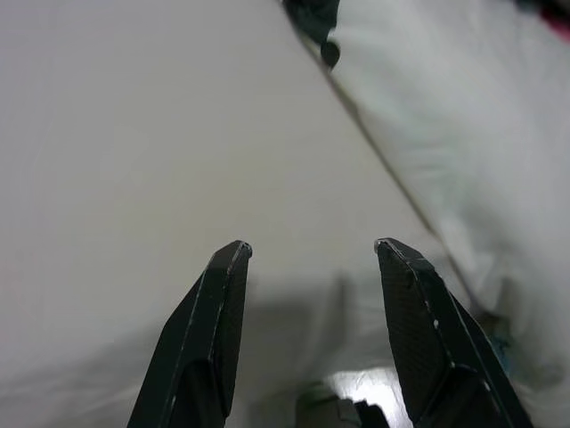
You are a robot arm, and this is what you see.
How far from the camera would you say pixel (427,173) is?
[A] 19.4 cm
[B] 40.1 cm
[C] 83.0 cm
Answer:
[A]
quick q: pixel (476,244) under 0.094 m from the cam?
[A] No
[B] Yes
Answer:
[A]
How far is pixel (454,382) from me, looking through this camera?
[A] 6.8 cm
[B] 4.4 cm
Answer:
[A]
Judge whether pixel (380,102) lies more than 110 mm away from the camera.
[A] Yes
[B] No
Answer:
[A]
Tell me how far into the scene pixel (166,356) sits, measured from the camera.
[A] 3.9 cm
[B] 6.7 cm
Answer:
[B]
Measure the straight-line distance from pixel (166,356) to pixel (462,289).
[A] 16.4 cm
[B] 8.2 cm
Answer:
[A]
